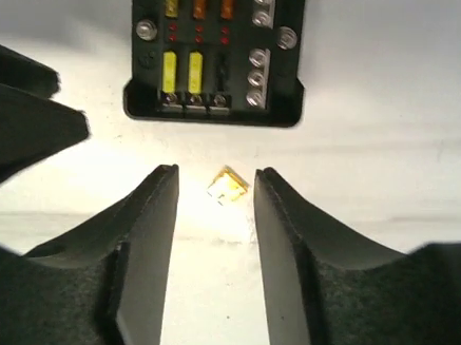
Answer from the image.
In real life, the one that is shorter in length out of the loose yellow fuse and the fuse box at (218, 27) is the loose yellow fuse.
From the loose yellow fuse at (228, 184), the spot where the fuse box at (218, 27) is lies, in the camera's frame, 0.5 centimetres left, 8.0 centimetres up and 5.6 centimetres back.
